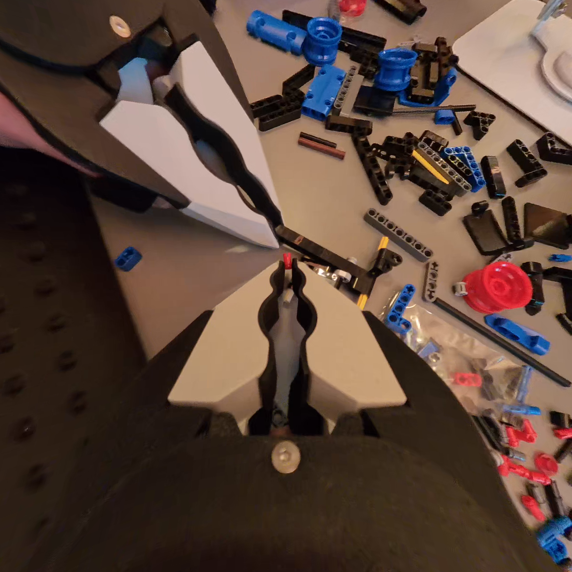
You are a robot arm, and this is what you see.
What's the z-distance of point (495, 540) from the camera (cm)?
3.9 cm
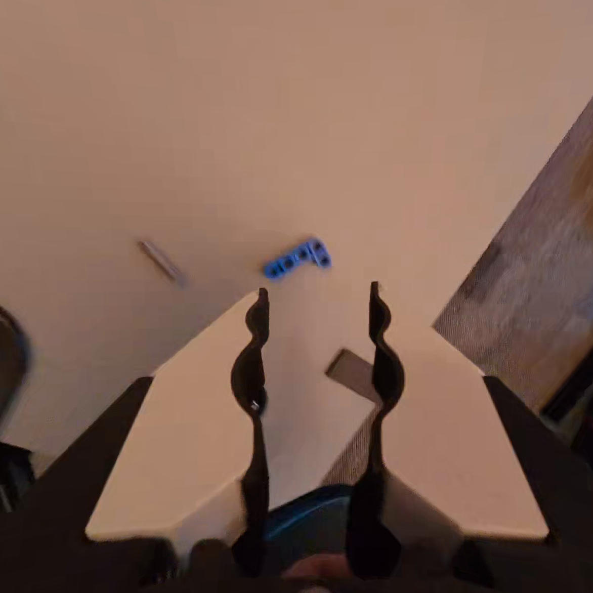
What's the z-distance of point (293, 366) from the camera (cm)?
21.7 cm
